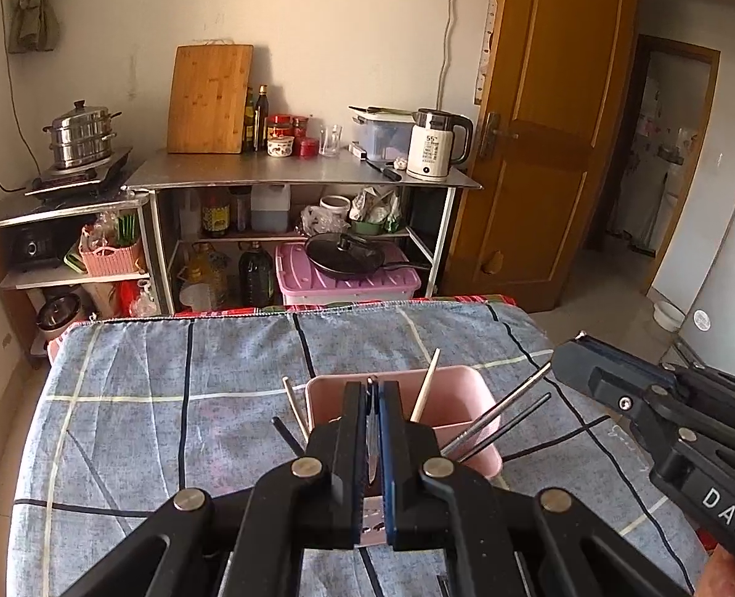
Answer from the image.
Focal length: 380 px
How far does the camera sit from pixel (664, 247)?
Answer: It's roughly 220.1 cm from the lens.
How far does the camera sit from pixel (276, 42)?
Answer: It's roughly 120.9 cm from the lens.
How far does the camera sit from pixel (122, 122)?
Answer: It's roughly 117.9 cm from the lens.
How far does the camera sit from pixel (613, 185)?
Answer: It's roughly 269.3 cm from the lens.
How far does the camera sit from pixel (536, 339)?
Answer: It's roughly 59.7 cm from the lens.
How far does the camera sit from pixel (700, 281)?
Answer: It's roughly 191.7 cm from the lens.
